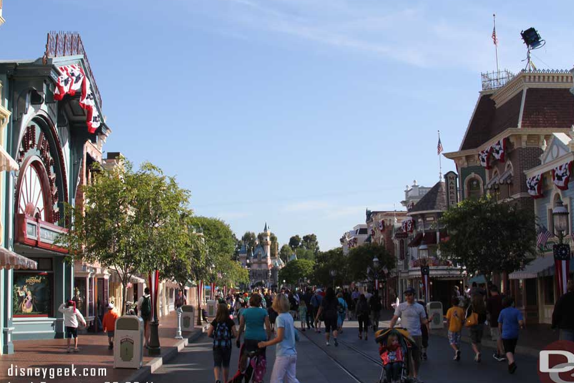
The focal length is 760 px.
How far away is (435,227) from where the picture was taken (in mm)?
61186

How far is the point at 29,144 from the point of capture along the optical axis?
85.1ft

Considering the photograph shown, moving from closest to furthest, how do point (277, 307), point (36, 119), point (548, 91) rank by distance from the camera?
point (277, 307) < point (36, 119) < point (548, 91)

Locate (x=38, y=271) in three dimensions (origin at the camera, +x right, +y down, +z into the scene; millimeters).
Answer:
(-9765, 3125, 29634)

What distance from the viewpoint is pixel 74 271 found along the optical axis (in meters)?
33.5

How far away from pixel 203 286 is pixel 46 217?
3420cm

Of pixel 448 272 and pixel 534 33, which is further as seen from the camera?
pixel 448 272

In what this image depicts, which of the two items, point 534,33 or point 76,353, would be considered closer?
point 76,353

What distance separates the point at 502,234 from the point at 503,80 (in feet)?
62.7

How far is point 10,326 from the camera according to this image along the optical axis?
2285cm

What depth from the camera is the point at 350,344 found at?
25.2 m

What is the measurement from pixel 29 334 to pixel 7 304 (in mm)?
6033

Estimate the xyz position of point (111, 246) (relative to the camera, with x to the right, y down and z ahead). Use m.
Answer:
(-5.97, 1.88, 25.68)

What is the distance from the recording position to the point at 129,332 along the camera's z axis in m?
17.2

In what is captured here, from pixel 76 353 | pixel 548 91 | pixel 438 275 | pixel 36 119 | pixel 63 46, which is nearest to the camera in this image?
pixel 76 353

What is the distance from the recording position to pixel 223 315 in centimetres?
1396

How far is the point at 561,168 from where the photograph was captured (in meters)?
33.8

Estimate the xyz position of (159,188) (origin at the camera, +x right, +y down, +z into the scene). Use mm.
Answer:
(-4442, -119, 26291)

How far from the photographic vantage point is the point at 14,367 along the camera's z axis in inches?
695

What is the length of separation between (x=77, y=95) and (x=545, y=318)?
82.6 feet

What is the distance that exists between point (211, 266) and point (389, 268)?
25.2 meters

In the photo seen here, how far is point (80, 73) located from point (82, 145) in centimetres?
474
